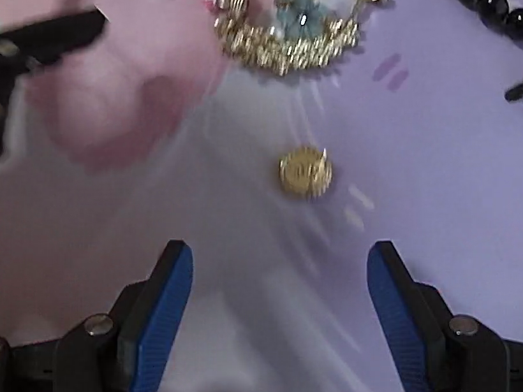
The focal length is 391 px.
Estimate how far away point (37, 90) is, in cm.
17.7
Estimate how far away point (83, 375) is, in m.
0.06
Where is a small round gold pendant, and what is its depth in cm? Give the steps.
Pixel: (305, 173)
Edge pixels: (277, 172), (333, 172)
Size in the image = 333 − 277 = 56 px
True size ≈ 2.1 cm
Distance = focal length × true size ÷ size in the image = 391 × 2.1 ÷ 56 = 14.7 cm
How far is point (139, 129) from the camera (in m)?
0.16
